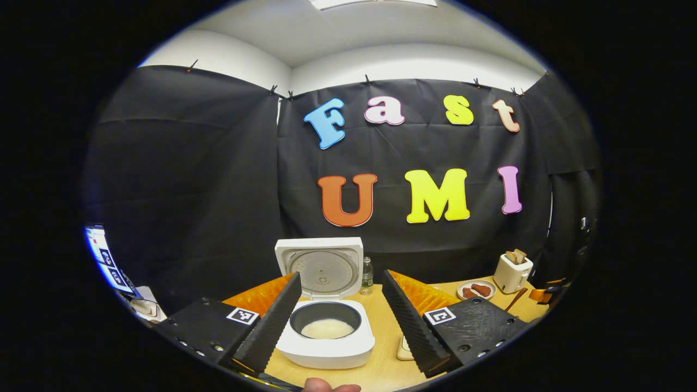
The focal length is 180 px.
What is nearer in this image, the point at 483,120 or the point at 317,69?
the point at 483,120

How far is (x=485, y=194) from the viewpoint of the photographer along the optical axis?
0.655 meters

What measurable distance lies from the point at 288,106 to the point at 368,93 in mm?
518

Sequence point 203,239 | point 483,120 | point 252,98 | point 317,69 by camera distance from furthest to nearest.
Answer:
point 317,69
point 252,98
point 483,120
point 203,239

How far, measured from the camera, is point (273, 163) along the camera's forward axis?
873 mm

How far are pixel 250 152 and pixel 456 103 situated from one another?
3.751ft

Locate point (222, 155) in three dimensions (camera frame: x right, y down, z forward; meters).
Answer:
(-0.589, -0.226, 0.643)

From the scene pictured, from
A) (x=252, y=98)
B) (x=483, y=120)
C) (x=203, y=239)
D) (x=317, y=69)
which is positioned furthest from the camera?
(x=317, y=69)

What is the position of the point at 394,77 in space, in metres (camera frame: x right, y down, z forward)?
(0.285, -0.835, 0.787)

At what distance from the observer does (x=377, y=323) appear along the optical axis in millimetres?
430

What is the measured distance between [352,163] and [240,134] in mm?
614

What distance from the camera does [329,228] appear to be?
85.7 cm

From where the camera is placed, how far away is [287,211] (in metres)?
0.910

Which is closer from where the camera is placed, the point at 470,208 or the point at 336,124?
the point at 470,208

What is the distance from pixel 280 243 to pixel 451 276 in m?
0.829

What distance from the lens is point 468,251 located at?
67.5 centimetres

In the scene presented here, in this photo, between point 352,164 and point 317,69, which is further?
point 317,69

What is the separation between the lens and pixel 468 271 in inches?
26.30

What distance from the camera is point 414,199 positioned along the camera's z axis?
2.508 feet

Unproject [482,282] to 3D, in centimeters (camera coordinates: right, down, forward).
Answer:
(60.4, 42.8, 50.8)

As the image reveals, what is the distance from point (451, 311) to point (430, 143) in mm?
851

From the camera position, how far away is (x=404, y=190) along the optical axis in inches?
30.62

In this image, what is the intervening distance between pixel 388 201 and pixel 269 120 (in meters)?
0.840
